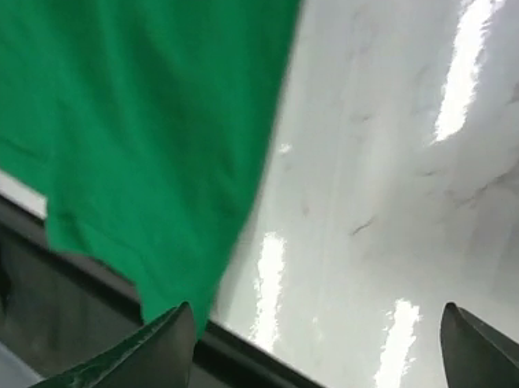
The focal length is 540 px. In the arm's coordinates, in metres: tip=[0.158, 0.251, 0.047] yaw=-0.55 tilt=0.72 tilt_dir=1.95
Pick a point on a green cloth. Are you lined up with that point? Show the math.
Green cloth: pixel (128, 37)
Where the gripper would land if it went straight down: (384, 263)
Offset right in the image ~ -0.099 m
Offset up in the image ~ 0.067 m
Image right, in the arm's axes = (cos(yaw), sin(yaw)) = (cos(-0.55), sin(-0.55)) = (0.853, -0.523)
Image up, in the arm's axes = (-sin(yaw), cos(yaw)) = (0.523, 0.853)
Move = offset right * image right + offset up * image up = -0.099 * (0.853, -0.523) + 0.067 * (0.523, 0.853) = (-0.049, 0.109) m
Goal = tip + move = (0.158, 0.251) + (-0.049, 0.109) = (0.109, 0.360) m
Distance to move = sqrt((-0.049)**2 + 0.109**2) = 0.120 m
Lined up (within 0.02 m)? 0.120 >= 0.02, so no
